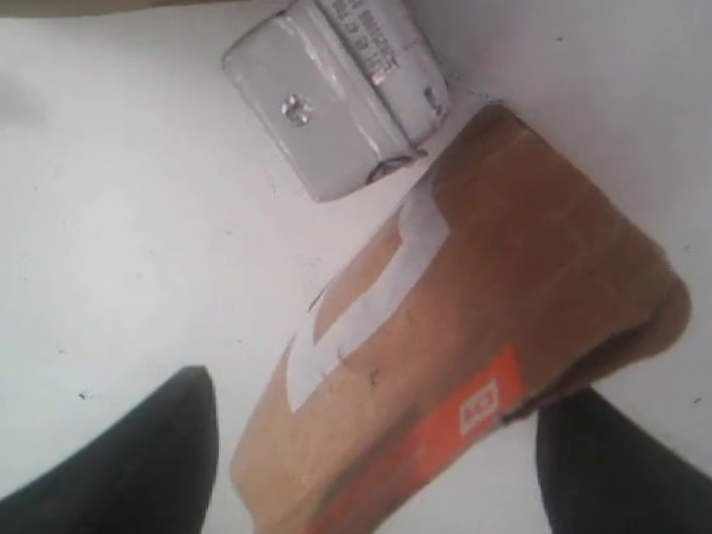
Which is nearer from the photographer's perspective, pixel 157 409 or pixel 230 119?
pixel 157 409

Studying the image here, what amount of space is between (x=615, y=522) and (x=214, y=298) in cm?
23.7

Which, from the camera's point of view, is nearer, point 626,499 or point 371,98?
point 626,499

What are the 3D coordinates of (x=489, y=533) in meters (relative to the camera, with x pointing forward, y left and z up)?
(0.314, -0.064, -0.127)

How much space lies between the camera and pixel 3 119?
292 mm

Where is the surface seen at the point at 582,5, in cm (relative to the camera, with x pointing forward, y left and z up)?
(23.8, -8.4, 9.7)

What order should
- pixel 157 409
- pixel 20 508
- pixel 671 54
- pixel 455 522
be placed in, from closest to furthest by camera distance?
pixel 20 508 < pixel 157 409 < pixel 671 54 < pixel 455 522

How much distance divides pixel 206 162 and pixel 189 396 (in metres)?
0.194

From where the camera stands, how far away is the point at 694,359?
27.3 centimetres

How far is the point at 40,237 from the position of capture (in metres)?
0.307

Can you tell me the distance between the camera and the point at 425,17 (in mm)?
248

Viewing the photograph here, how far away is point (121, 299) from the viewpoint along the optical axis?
1.014ft

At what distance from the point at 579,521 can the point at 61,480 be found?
7.2cm

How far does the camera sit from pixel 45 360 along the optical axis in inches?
12.85

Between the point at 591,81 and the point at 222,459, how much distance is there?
0.240 metres

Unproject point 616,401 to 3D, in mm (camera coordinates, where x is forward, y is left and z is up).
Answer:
(284, -114, -59)

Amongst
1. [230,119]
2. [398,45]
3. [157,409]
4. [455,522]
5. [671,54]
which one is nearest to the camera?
[157,409]

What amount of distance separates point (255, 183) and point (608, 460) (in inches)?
8.54

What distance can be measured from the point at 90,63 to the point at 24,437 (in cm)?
19.2

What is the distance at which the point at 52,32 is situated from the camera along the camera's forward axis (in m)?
0.277

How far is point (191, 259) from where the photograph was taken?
0.296m

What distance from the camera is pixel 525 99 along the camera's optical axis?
0.825 ft

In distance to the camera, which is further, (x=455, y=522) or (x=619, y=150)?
(x=455, y=522)
